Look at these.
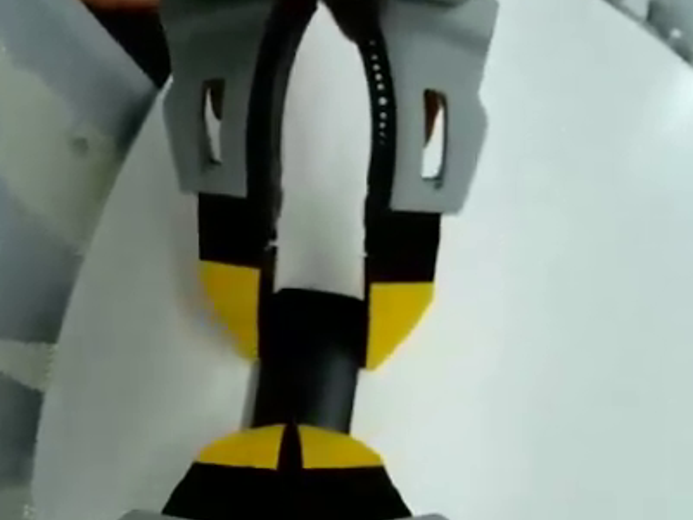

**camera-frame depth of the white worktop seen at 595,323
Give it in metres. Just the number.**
0.172

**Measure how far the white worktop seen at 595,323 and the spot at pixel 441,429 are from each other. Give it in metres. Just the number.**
0.111

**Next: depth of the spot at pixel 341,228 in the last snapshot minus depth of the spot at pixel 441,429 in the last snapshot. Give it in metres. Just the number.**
0.026

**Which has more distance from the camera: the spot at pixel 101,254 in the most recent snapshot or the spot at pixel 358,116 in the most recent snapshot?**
spot at pixel 358,116 in the most recent snapshot

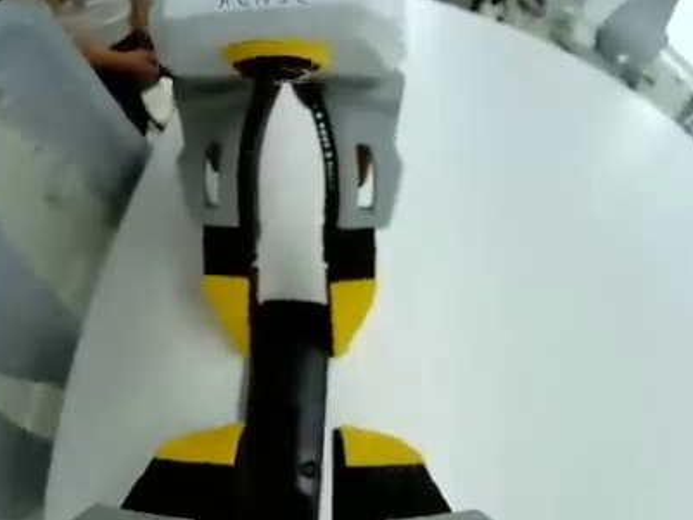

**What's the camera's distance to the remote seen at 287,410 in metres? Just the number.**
0.157

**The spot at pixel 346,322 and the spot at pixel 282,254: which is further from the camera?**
spot at pixel 282,254

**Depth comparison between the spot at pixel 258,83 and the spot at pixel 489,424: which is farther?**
spot at pixel 489,424

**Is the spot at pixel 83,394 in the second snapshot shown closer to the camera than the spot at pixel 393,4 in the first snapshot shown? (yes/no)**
no

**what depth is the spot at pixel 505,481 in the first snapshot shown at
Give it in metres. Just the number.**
0.138

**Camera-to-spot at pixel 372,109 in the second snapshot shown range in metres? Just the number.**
0.134

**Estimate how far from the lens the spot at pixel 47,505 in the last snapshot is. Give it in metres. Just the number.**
0.109

